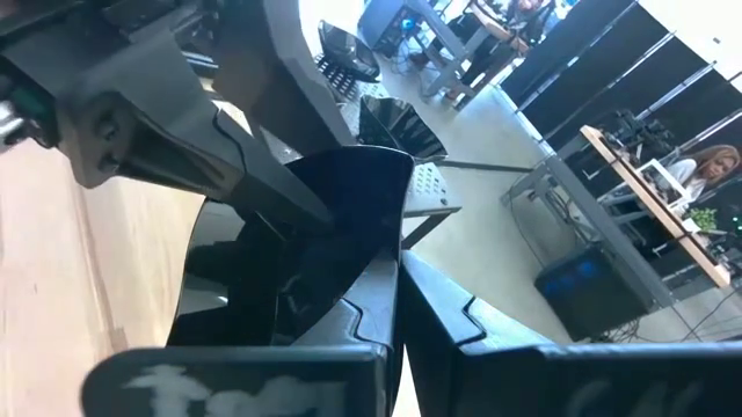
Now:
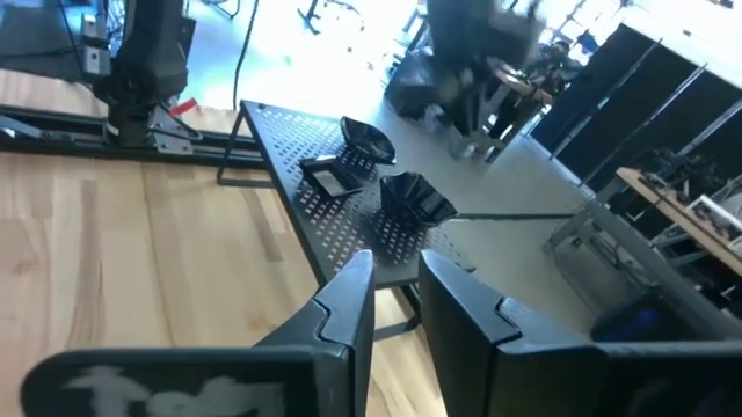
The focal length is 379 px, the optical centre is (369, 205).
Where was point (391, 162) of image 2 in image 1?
[375, 80]
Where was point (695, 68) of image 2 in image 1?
[665, 33]
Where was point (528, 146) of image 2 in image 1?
[496, 97]
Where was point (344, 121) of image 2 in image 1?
[322, 24]
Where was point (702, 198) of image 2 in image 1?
[652, 162]
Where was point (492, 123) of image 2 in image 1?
[464, 69]
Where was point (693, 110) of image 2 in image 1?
[656, 76]
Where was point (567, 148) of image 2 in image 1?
[533, 104]
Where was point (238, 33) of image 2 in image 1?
out of view
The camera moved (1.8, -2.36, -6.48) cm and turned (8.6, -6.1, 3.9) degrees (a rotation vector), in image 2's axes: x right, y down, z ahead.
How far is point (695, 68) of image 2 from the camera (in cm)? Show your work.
Same point in image 1: (665, 33)
Lens distortion: small
With the camera's turn undone = (665, 33) rotated by (-8.6, 6.1, -3.9) degrees = (703, 64)
Parallax in x = 703 - 695 = 8 px, too small to triangulate
Estimated depth ≈ 374.0 cm
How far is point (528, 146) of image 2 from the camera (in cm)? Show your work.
Same point in image 1: (496, 97)
Lens distortion: small
With the camera's turn undone = (496, 97) rotated by (-8.6, 6.1, -3.9) degrees = (532, 144)
Parallax in x = 532 - 528 = 4 px, too small to triangulate
Estimated depth ≈ 507.9 cm
